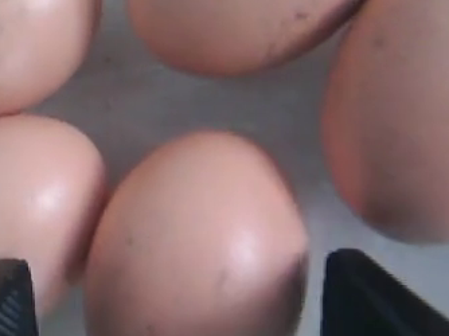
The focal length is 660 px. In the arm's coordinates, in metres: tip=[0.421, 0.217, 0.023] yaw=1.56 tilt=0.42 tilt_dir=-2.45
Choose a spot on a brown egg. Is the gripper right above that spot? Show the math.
Brown egg: pixel (195, 276)
Where the gripper would land: (177, 305)
Offset right in the picture ≈ 0.004 m
Offset up in the picture ≈ 0.008 m
Picture right, in the arm's axes = (cos(yaw), sin(yaw)) = (cos(1.56), sin(1.56)) = (0.011, 1.000)
Picture up, in the arm's axes = (-sin(yaw), cos(yaw)) = (-1.000, 0.011)
Move = offset right · picture right + offset up · picture up = 0.004 · (0.011, 1.000) + 0.008 · (-1.000, 0.011) = (-0.008, 0.004) m
Goal = tip + move = (0.421, 0.217) + (-0.008, 0.004) = (0.413, 0.221) m
Length of the move = √((-0.008)² + 0.004²) = 0.009 m
Lined up (within 0.02 m)? 0.009 < 0.02, so yes
